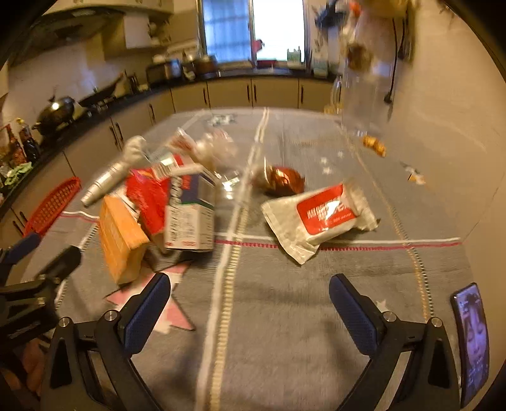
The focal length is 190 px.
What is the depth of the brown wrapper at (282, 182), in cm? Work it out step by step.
Real size ≈ 6.5 cm
Edge pixels: (255, 175), (305, 188)
Apparent size = sqrt((305 - 255)^2 + (188 - 175)^2) = 52 px
Depth = focal length * real size / apparent size = 190 * 6.5 / 52 = 23.8 cm
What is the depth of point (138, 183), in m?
0.174
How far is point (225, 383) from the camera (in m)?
0.102
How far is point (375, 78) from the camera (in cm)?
57.9
